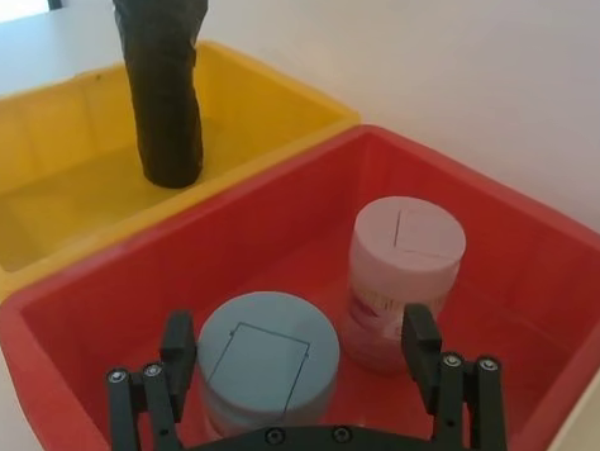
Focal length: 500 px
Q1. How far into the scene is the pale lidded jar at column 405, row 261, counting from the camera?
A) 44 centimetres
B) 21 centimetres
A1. B

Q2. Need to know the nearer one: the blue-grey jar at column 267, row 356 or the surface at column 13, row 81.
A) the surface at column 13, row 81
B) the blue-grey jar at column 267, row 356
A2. B

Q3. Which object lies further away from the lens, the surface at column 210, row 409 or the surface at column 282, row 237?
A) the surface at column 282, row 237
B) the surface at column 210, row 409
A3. A

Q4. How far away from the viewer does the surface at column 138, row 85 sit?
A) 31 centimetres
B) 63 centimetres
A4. A

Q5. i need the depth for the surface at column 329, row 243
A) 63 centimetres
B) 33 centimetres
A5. B

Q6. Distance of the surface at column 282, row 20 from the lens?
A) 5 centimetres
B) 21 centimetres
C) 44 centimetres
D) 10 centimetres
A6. C

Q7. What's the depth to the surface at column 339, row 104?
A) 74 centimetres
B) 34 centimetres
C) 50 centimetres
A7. B

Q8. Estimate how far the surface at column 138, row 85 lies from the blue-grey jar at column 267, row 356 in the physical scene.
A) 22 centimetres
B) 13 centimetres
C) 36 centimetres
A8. A

